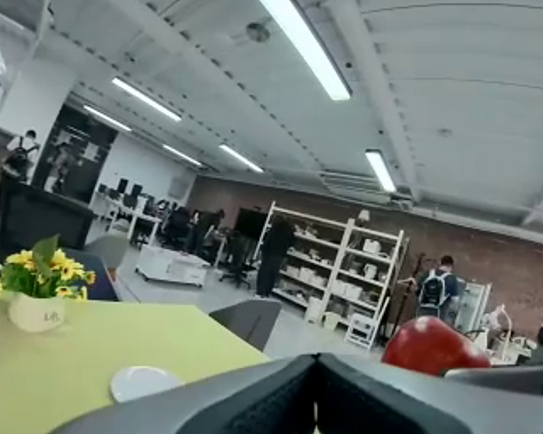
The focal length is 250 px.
Is the spot at pixel (x=362, y=109) further back in the scene than the spot at pixel (x=469, y=44)?
(a) No (b) Yes
b
What's the range from the camera to the spot at pixel (x=453, y=114)?
(a) 4.42 metres (b) 18.70 metres (c) 2.15 metres (d) 9.09 metres
c
Need depth of the spot at pixel (x=326, y=197) from the camera.
(a) 3.17 metres (b) 5.28 metres
b
